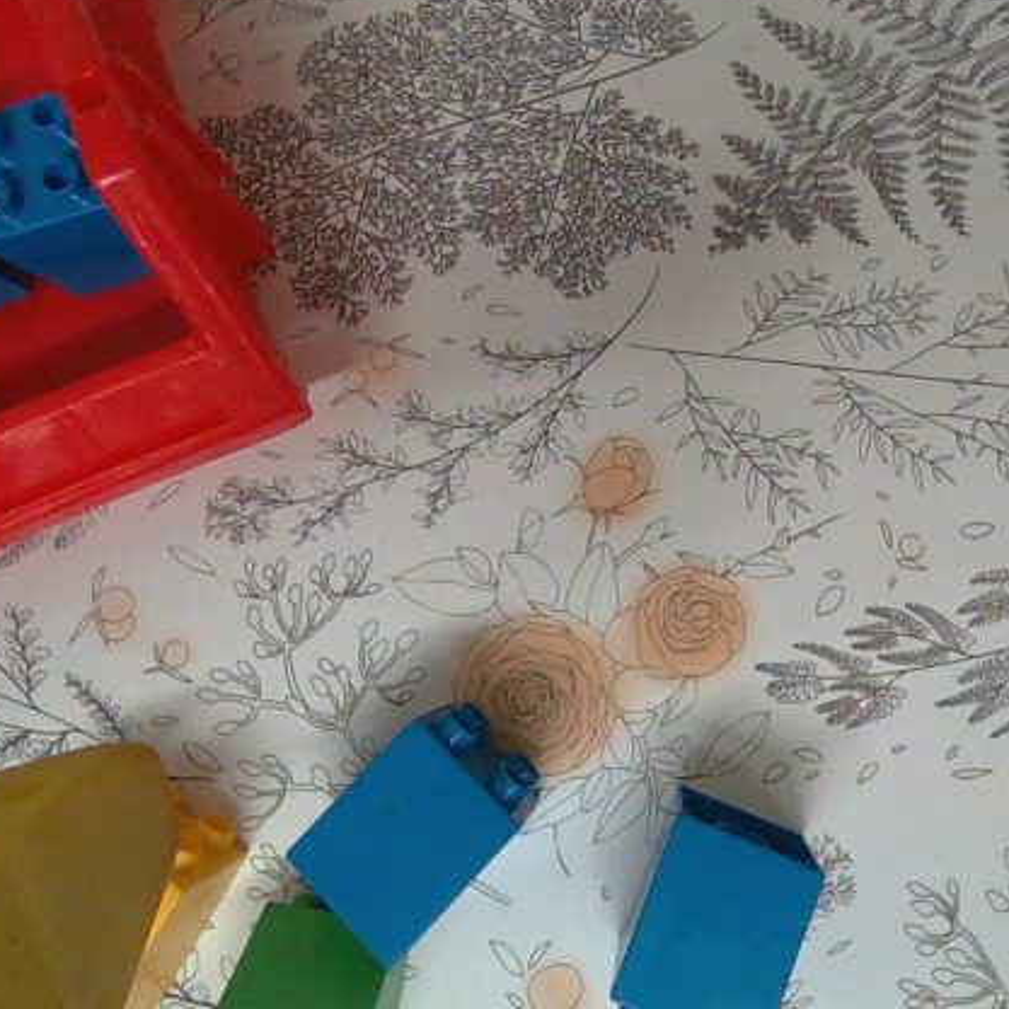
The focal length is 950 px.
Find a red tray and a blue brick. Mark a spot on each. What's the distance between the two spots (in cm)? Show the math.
Red tray: at (143, 373), depth ≈ 19.9 cm
Blue brick: at (729, 906), depth ≈ 18.7 cm
Difference in the image plane ≈ 16.2 cm
Depth difference = 19.9 − 18.7 = 1.2 cm
Straight-line distance = √(difference in the image plane² + depth difference²) = √(16.2² + 1.2²) = 16.2 cm
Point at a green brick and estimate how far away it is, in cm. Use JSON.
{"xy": [303, 961], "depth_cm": 19.9}
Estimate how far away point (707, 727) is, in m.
0.223
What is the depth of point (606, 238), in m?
0.247
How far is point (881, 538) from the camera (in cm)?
23.0
